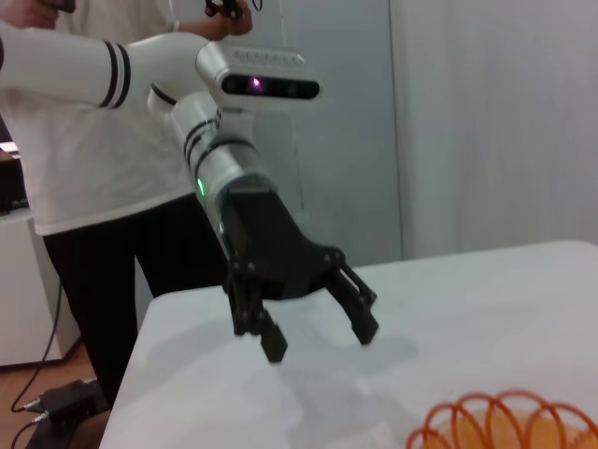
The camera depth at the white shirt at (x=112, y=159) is 117.2cm.
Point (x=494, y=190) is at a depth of 137.8cm.
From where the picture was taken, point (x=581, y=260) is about 73.7cm away.
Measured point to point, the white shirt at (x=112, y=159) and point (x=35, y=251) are 97.7cm apart.
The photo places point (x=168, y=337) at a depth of 61.2cm.
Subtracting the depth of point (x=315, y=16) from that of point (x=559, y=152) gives -82.4cm.
